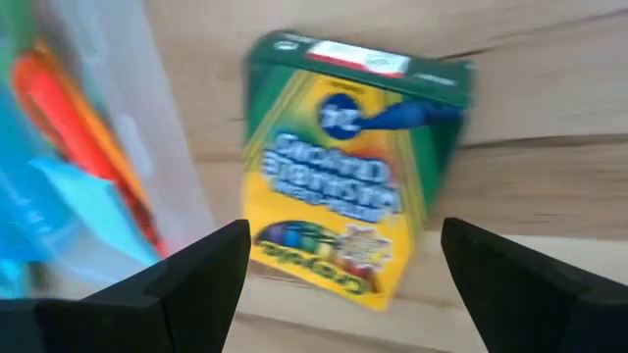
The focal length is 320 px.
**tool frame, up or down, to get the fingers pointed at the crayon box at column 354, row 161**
up

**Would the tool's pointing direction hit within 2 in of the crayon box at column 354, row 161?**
yes

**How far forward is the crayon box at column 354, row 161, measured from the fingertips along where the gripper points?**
0.7 cm

